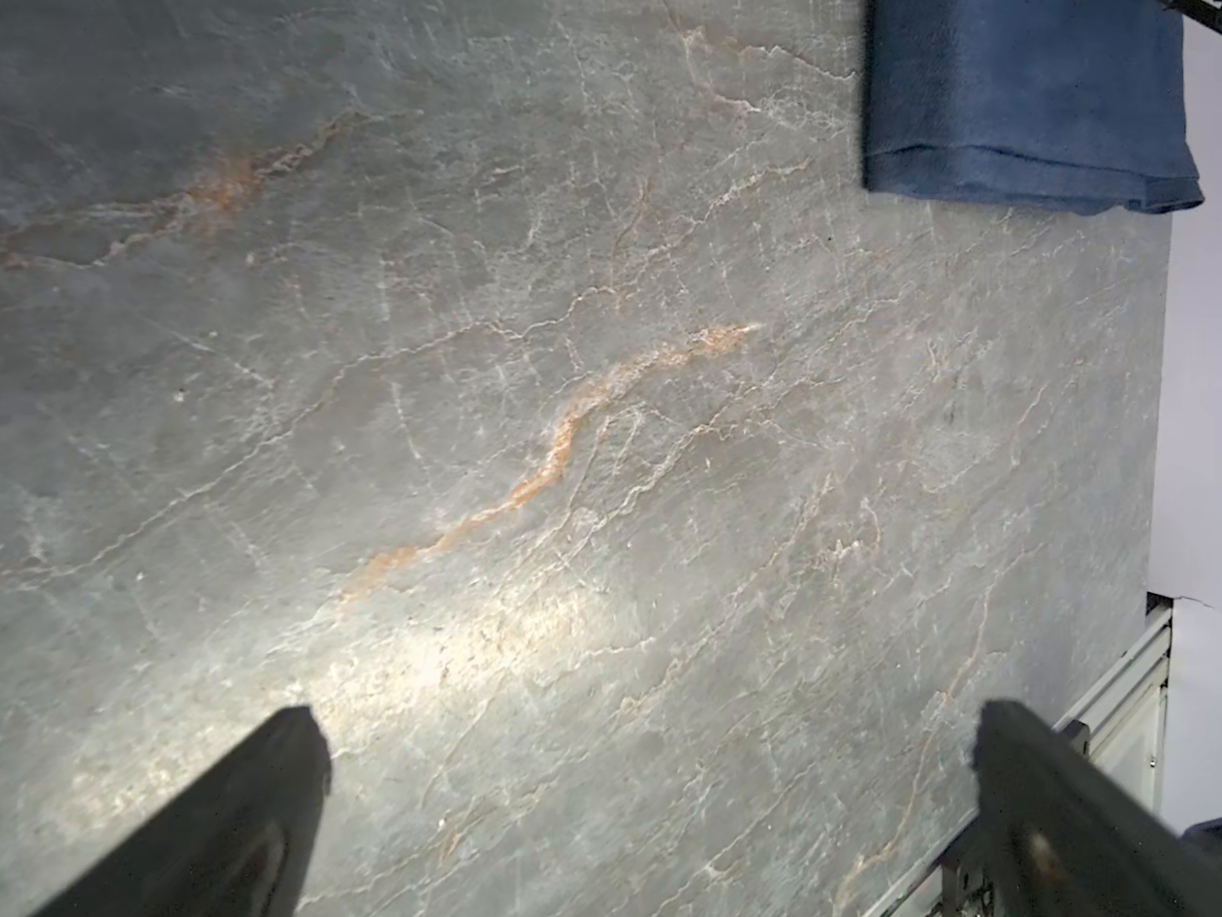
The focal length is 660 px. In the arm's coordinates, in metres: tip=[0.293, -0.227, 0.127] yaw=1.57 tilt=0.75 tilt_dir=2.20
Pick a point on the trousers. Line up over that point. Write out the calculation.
Trousers: at (1004, 32)
Spot straight below the gripper: (381, 549)
Offset right in the image ≈ 0.263 m
Offset up in the image ≈ 0.183 m
Image right, in the arm's axes = (cos(yaw), sin(yaw)) = (cos(1.57), sin(1.57)) = (0.001, 1.000)
Image up, in the arm's axes = (-sin(yaw), cos(yaw)) = (-1.000, 0.001)
Move = offset right × image right + offset up × image up = 0.263 × (0.001, 1.000) + 0.183 × (-1.000, 0.001) = (-0.183, 0.263) m
Target = tip + move = (0.293, -0.227) + (-0.183, 0.263) = (0.110, 0.036) m
Distance to move = √((-0.183)² + 0.263²) = 0.320 m
Lined up before moving (within 0.02 m)? 0.320 ≥ 0.02, so no
